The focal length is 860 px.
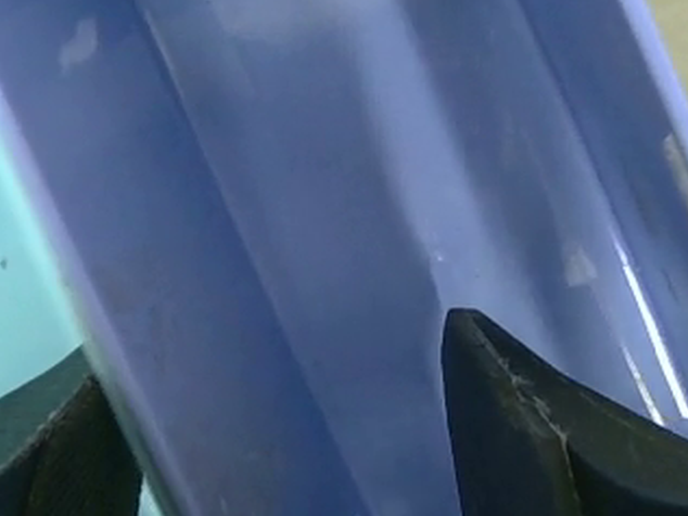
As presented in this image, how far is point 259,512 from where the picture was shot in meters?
0.130

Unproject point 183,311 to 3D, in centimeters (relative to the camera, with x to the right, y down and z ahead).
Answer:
(-2.5, 0.8, 13.2)

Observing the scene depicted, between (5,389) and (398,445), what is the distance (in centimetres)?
8.9

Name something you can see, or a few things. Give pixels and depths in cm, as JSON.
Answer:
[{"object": "purple box", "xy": [370, 57], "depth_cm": 16.6}]

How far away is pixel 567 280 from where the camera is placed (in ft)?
0.549

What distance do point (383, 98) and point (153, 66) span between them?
45 millimetres

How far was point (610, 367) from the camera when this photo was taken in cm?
16.9

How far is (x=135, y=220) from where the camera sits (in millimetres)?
128

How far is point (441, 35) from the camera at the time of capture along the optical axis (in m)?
0.163

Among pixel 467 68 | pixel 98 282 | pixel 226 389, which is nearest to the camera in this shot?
pixel 98 282

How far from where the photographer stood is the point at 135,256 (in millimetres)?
123

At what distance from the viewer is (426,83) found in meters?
0.165

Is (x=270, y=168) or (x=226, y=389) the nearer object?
(x=226, y=389)

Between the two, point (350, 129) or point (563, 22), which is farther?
point (350, 129)

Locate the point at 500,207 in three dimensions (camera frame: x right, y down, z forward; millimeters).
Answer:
(30, -10, 167)

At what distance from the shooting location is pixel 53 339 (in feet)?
0.618

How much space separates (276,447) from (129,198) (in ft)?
0.164

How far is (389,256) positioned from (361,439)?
0.038 meters
